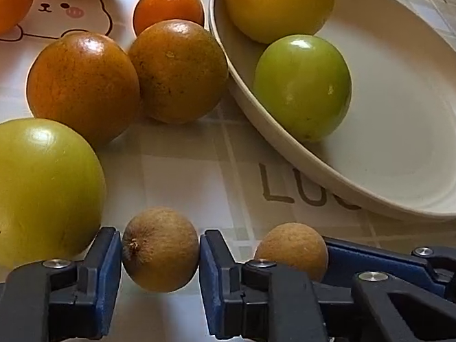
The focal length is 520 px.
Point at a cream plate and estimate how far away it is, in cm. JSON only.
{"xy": [416, 146], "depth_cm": 26.0}
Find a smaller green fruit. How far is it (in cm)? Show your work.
Location: (302, 78)
Endpoints: (268, 46), (341, 120)
Apparent size = √((341 - 268)² + (120 - 46)²) = 104 px
Actual size ≈ 4.6 cm
Distance from the camera = focal length · actual size / apparent size = 520 · 4.6 / 104 = 23.0 cm
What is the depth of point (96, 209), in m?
0.15
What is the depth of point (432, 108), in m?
0.29
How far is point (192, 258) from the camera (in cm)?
14.0
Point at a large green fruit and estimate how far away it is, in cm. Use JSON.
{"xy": [31, 193], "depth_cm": 13.6}
